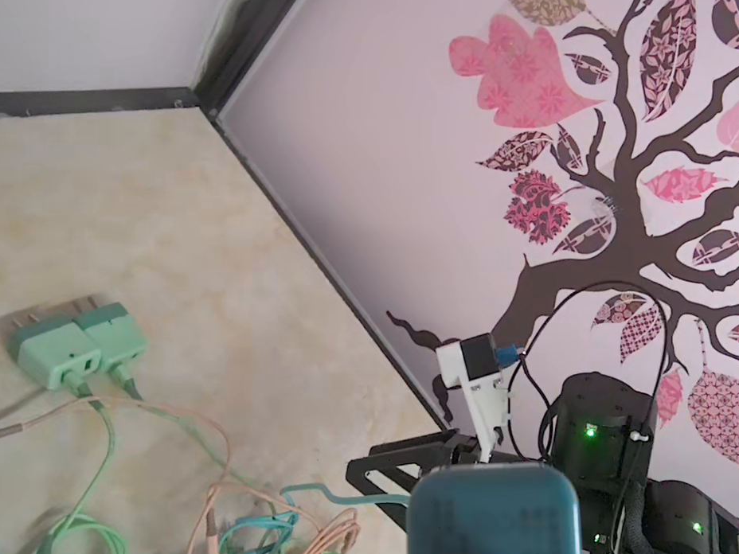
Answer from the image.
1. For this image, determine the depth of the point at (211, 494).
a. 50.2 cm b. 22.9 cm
a. 50.2 cm
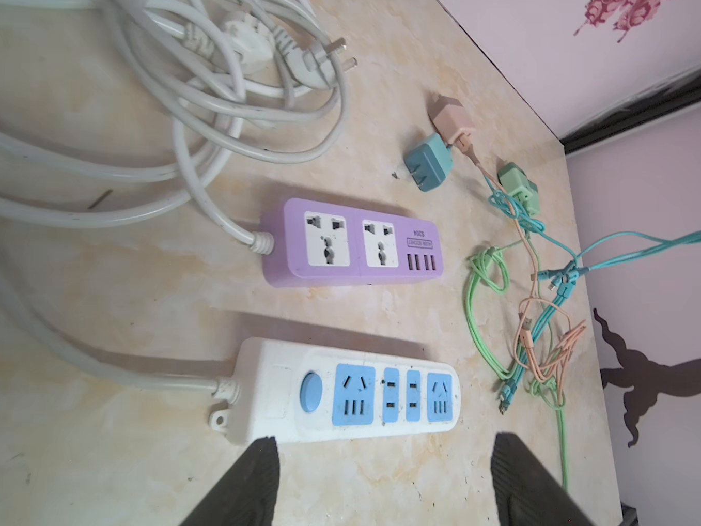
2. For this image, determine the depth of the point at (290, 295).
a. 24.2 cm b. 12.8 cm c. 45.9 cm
a. 24.2 cm
